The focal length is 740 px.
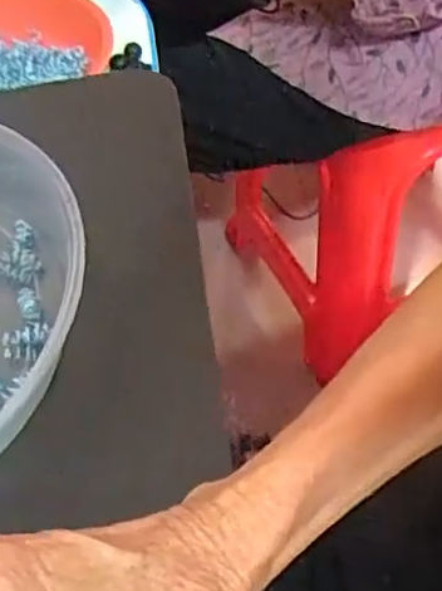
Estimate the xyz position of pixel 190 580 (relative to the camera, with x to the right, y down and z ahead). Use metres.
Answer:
(-0.009, 0.081, 0.214)

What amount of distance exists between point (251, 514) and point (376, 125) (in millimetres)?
567

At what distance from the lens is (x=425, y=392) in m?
0.283

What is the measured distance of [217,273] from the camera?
4.274 feet

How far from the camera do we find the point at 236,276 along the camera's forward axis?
1292mm

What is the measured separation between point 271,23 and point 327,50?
75mm

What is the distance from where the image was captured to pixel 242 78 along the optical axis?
0.728m

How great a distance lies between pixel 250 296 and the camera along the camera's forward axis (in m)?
1.289

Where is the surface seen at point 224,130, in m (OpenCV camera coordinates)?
(0.003, -0.174, 0.770)

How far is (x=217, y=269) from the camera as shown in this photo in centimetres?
130.2

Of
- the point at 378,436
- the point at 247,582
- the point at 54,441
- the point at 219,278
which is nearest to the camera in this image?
the point at 247,582

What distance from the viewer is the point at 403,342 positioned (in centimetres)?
29.1

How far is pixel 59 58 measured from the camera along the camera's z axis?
58.7cm

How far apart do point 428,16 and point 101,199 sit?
376 millimetres

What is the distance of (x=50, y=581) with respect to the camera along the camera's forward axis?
201 mm

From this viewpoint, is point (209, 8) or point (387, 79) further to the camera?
point (209, 8)

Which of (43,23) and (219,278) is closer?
(43,23)

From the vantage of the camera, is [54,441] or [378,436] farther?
[54,441]

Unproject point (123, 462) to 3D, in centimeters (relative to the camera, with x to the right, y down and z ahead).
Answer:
(-5.5, 9.4, 42.3)

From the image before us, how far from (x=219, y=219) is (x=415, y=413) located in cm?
110.0

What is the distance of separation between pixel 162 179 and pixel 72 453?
0.165m

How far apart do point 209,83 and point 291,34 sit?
101 millimetres

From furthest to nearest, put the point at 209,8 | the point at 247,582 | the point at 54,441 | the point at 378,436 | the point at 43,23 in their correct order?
the point at 209,8
the point at 43,23
the point at 54,441
the point at 378,436
the point at 247,582
